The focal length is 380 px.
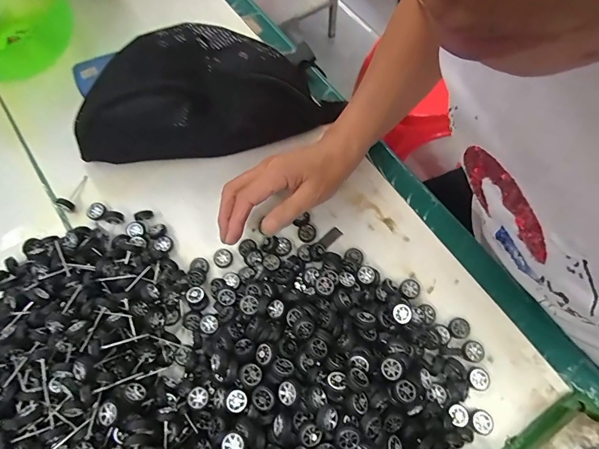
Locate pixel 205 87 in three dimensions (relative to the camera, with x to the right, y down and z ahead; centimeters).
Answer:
(-10.3, -15.0, 41.6)

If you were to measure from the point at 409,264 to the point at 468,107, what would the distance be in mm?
187

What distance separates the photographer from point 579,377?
0.363 meters

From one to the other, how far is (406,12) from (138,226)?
364 millimetres

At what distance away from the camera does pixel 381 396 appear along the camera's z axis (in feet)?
1.011

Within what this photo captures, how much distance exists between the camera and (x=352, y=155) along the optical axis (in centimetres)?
38.0

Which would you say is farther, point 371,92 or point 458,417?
point 371,92

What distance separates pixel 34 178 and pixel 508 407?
0.637 meters

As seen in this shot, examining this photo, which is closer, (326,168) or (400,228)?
(326,168)

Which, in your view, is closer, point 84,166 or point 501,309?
point 501,309

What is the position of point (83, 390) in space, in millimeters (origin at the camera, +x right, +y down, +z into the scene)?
(-174, 134, 305)

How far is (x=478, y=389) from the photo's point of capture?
351mm

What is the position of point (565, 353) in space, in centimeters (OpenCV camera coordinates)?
(26.0, 12.6, 36.9)

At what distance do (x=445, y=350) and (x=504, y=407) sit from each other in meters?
0.073

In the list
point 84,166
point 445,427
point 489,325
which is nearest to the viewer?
point 445,427

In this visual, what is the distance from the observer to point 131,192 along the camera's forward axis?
423 millimetres

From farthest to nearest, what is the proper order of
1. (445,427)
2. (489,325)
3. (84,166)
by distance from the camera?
(84,166) > (489,325) > (445,427)

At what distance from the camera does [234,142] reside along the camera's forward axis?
433 mm

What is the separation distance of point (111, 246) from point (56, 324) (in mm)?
93

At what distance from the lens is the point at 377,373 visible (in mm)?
327

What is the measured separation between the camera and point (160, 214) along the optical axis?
42.2 cm

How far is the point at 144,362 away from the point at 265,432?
0.432ft

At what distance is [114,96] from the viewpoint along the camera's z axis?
0.386 metres
